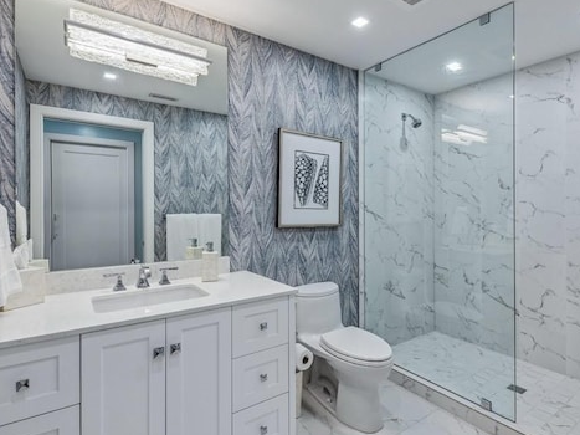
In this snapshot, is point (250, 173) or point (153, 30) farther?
point (250, 173)

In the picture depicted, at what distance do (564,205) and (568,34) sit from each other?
1.17 m

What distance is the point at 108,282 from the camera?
72.6 inches

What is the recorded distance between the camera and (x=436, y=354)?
9.02ft

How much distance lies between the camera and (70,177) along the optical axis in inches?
68.4

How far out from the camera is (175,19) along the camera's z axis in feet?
6.57

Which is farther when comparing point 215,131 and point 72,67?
point 215,131

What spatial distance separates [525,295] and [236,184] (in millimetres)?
2411

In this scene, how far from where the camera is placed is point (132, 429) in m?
1.38

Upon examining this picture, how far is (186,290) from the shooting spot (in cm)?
191

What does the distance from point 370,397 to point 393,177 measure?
1.69 m

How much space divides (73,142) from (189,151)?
57 centimetres

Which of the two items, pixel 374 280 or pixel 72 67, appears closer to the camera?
pixel 72 67

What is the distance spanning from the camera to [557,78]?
2.57 m

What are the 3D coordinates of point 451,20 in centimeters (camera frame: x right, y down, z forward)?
(100, -121, 212)

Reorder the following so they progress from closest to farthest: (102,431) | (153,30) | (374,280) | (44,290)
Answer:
(102,431) < (44,290) < (153,30) < (374,280)

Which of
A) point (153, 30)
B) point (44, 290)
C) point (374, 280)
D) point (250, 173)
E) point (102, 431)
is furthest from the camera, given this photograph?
point (374, 280)

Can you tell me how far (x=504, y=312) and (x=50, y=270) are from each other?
9.17 feet

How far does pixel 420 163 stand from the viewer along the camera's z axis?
2920mm

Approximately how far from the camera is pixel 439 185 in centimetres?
287

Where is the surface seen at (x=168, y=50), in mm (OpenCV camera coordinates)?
(-675, -931, 1963)

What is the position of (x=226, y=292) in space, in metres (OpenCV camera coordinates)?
(-0.31, 0.37, 1.75)

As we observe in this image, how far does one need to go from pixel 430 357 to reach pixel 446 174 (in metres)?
1.44
